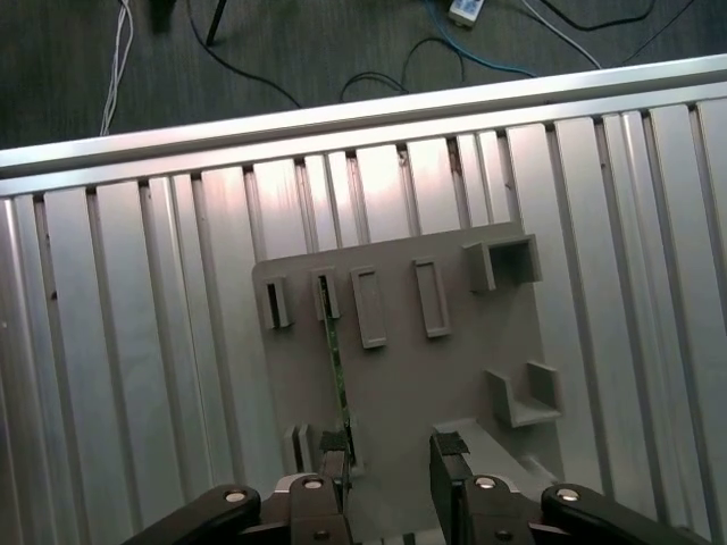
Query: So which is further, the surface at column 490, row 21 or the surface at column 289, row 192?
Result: The surface at column 490, row 21
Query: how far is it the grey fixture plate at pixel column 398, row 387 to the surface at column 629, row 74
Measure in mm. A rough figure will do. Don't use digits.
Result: Three hundred seven millimetres
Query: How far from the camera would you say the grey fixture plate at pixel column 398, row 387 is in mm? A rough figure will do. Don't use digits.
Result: Three hundred thirty-four millimetres
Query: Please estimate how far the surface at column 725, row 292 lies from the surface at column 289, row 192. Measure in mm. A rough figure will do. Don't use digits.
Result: Three hundred fifty-four millimetres
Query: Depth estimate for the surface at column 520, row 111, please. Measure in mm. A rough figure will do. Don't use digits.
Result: Three hundred fifty-two millimetres
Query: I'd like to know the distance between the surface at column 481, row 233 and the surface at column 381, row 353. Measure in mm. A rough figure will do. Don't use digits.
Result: One hundred eighteen millimetres
